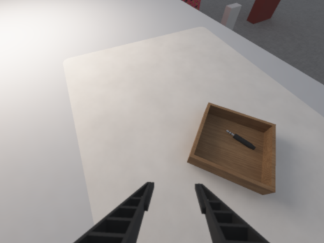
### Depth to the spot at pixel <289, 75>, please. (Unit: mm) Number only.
332

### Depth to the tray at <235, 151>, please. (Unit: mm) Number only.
232

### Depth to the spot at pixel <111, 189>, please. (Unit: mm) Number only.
205

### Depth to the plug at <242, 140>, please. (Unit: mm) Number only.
233

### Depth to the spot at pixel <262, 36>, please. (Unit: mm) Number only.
1629

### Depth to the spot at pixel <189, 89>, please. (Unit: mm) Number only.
306

